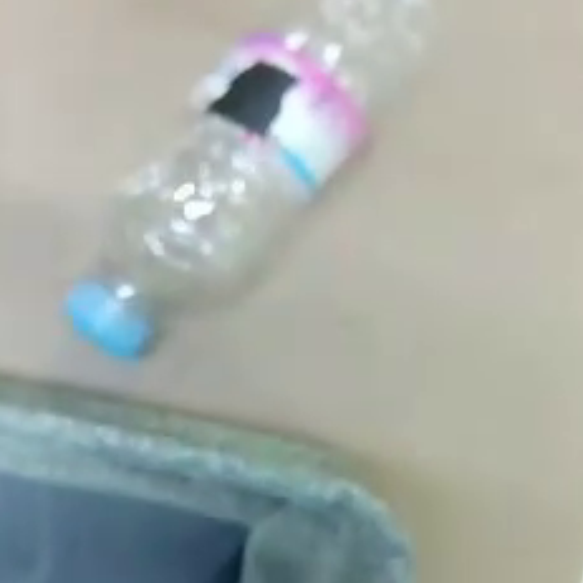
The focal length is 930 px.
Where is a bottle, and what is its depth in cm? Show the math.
Pixel: (241, 170)
Edges: (198, 112), (312, 204)
Apparent span = √((312 - 198)² + (204 - 112)²) = 146 px
Physical span ≈ 5.1 cm
Depth = focal length × physical span / apparent span = 930 × 5.1 / 146 = 32.5 cm
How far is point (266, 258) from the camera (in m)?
0.35
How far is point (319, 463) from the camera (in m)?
0.35
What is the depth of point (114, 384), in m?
0.35
